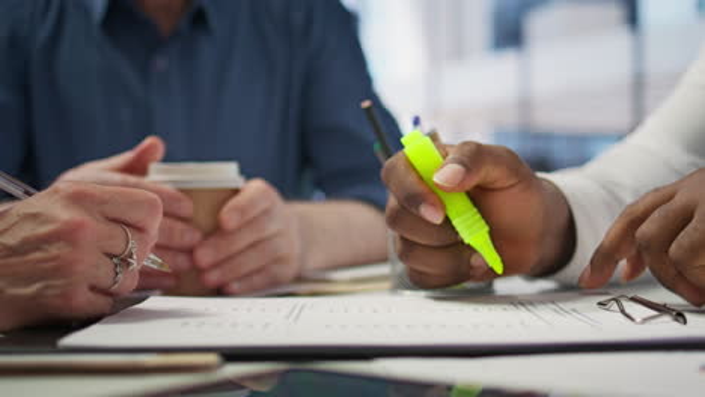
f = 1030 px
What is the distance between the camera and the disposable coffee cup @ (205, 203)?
0.861 metres
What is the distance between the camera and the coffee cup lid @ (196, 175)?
0.851 metres
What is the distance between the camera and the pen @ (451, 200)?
0.763 metres
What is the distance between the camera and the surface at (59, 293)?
0.674 metres
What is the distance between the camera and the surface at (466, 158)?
0.744 metres
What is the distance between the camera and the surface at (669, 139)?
0.923 metres
